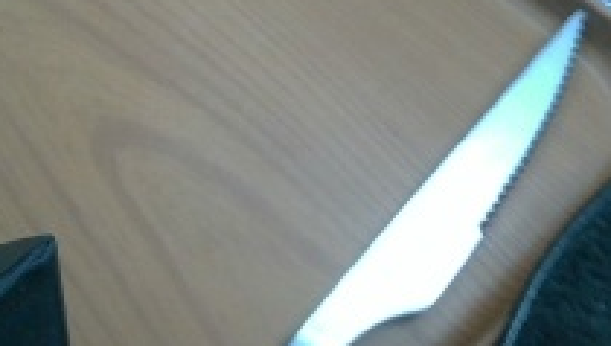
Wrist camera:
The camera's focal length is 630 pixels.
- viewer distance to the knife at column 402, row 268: 16cm
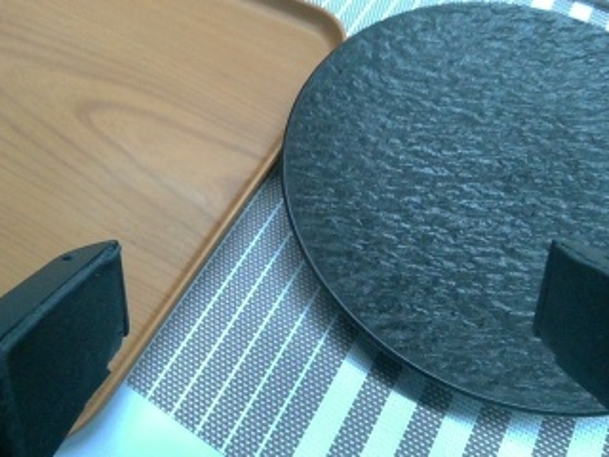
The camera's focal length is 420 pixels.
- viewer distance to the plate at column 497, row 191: 20cm
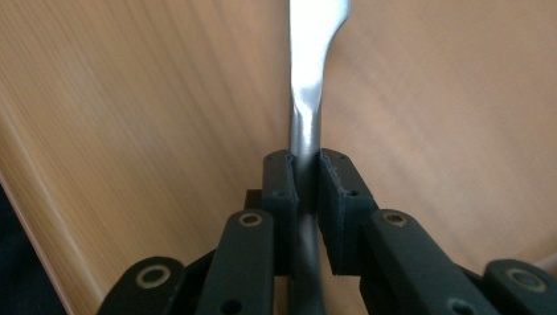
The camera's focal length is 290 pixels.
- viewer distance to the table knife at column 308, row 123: 10cm
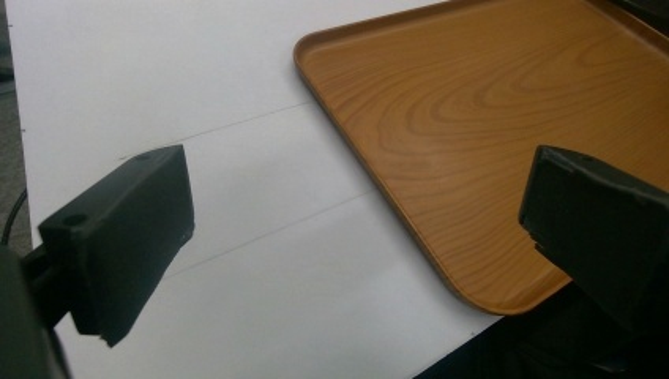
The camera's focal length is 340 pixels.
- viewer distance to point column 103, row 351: 17cm
